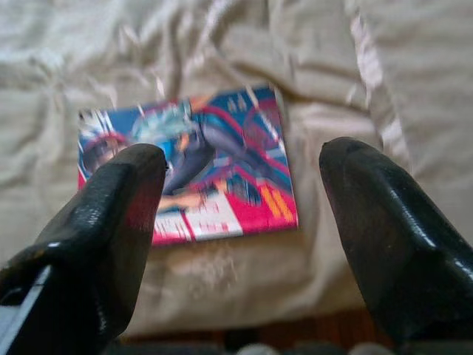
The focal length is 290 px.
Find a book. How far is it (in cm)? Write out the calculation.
Location: (229, 185)
Endpoints: (174, 99), (193, 240)
Apparent size = sqrt((193 - 174)^2 + (240 - 99)^2) = 142 px
Physical size: about 14.7 cm
Depth = focal length * physical size / apparent size = 290 * 14.7 / 142 = 30.0 cm
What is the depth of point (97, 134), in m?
0.30
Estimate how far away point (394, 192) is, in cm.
6.4
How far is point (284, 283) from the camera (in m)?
0.27
